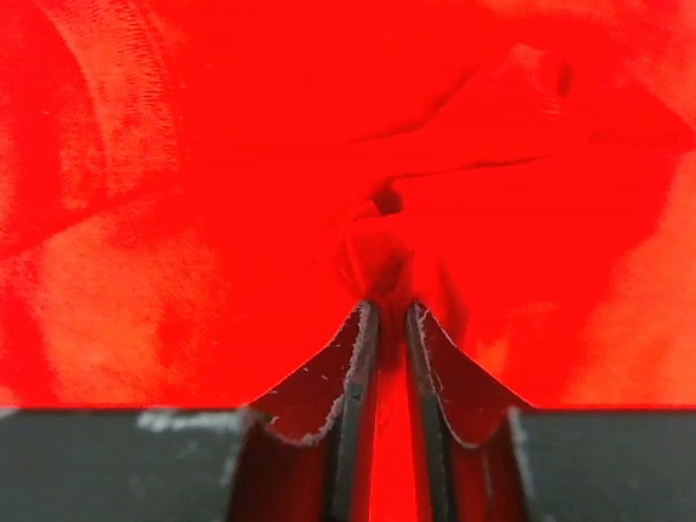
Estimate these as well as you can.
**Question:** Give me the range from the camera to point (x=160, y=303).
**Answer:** 16.0 cm.

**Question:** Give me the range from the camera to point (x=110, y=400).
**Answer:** 16.3 cm.

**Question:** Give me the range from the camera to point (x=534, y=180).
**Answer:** 15.7 cm.

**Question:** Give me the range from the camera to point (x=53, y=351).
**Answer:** 15.9 cm.

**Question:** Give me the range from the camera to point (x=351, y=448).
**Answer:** 8.1 cm.

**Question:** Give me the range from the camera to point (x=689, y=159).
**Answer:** 16.7 cm.

